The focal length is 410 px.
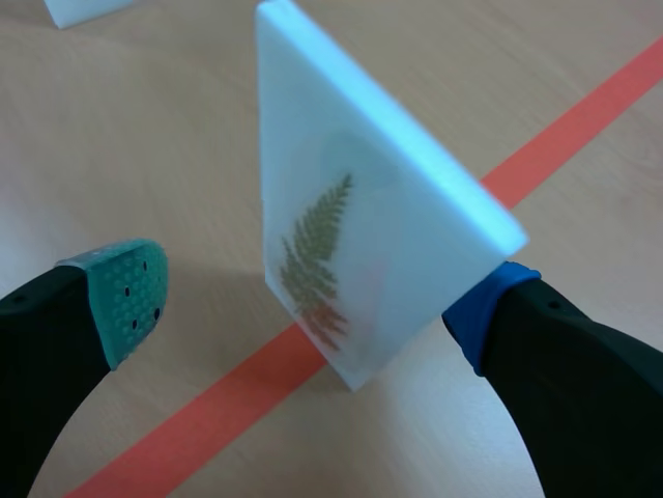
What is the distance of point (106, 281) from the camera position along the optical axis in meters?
0.101

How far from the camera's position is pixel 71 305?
0.091m

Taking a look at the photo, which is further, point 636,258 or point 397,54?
point 397,54

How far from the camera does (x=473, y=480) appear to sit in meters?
0.142

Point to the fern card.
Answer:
(352, 239)

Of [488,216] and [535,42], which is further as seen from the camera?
[535,42]

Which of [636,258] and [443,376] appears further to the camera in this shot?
[636,258]

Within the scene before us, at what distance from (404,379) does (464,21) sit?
22.5cm

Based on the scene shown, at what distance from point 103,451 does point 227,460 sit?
4.2 cm

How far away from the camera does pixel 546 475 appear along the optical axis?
0.082 meters

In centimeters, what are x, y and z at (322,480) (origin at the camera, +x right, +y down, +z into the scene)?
(-0.5, 8.0, 13.8)

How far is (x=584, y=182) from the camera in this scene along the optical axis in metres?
0.207

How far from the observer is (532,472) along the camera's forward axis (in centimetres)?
14.5

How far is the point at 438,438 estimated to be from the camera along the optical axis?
0.483ft

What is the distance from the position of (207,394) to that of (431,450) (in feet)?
0.274

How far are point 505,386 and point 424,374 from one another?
0.062 meters

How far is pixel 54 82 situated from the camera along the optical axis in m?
0.202

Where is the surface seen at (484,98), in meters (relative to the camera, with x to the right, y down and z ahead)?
(0.082, -0.084, 0.226)
